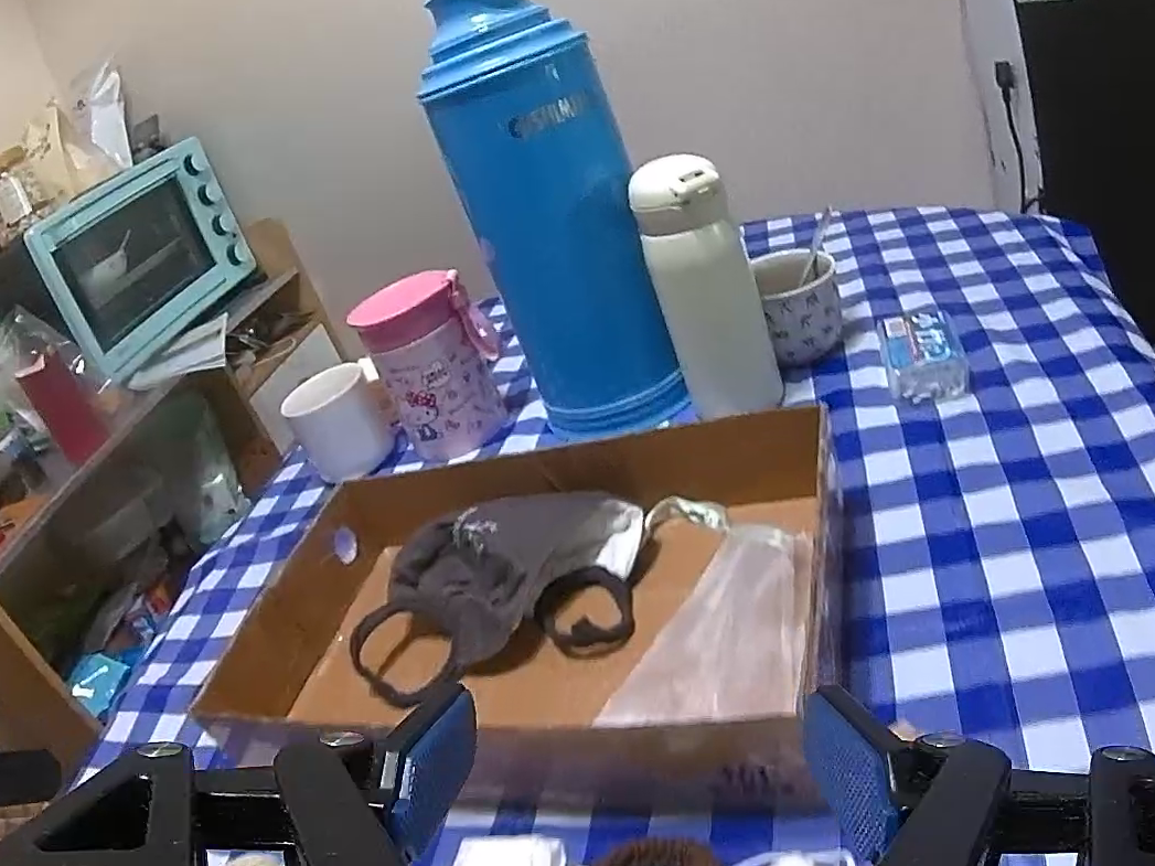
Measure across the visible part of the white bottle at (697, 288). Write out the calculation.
Physical size ≈ 6.4 cm
Edge pixels: (659, 301), (750, 271)
Apparent size = √((750 − 659)² + (301 − 271)²) = 96 px
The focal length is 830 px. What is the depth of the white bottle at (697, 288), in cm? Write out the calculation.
Distance from the camera = focal length × physical size ÷ apparent size = 830 × 6.4 ÷ 96 = 55.3 cm
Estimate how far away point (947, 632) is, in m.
0.378
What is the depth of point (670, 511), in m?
0.506
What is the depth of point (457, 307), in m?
0.630
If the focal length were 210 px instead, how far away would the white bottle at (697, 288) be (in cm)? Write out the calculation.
Distance from the camera = focal length × physical size ÷ apparent size = 210 × 6.4 ÷ 96 = 14.0 cm
